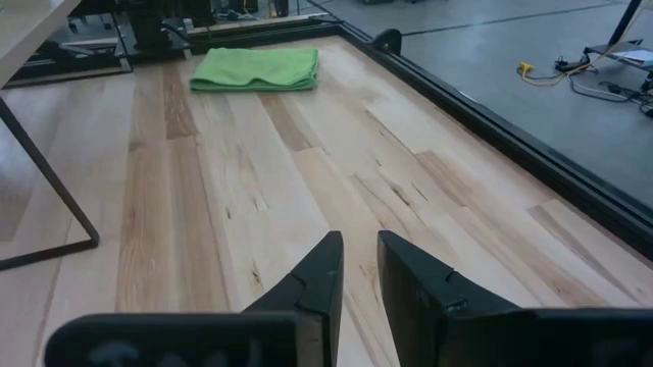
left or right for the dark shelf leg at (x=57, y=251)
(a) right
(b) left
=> b
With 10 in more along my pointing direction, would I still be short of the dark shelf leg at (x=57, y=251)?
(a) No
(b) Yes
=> a
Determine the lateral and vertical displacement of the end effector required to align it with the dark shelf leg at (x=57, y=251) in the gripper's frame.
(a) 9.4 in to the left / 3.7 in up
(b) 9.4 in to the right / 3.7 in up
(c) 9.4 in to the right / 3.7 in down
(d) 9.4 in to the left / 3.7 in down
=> d
